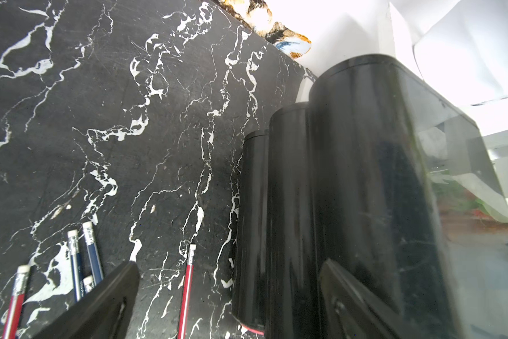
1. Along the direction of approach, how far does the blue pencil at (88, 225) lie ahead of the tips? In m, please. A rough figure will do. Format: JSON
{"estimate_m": 0.07}
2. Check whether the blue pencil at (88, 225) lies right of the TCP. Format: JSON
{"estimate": false}
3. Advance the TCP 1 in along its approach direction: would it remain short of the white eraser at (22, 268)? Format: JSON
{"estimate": true}
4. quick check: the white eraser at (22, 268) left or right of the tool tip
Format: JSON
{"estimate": "left"}
